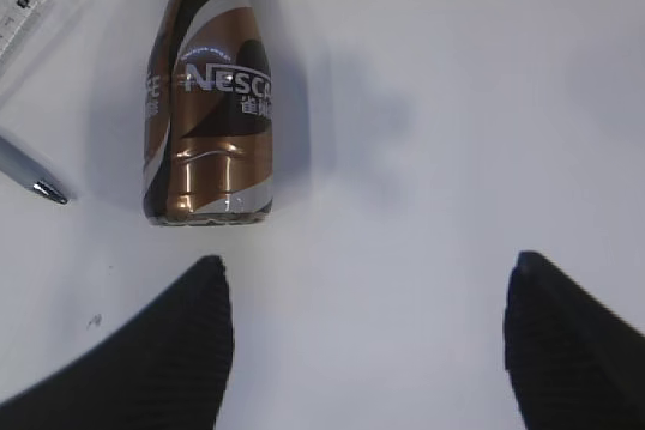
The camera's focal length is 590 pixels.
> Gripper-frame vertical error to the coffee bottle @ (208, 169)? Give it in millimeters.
39 down
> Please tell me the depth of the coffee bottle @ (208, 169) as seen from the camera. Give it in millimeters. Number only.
251
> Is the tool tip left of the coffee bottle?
No.
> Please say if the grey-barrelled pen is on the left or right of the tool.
left
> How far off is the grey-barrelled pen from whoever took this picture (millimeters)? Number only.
295
